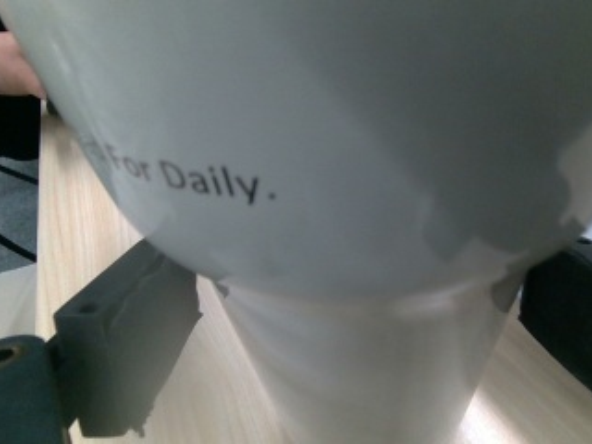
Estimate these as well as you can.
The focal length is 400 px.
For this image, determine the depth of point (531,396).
about 17.0 centimetres

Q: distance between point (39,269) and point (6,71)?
about 21.3 centimetres

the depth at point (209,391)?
about 19.6 centimetres

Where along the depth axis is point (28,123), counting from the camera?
about 140.2 centimetres

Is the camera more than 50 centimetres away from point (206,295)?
no

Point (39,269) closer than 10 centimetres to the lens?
no

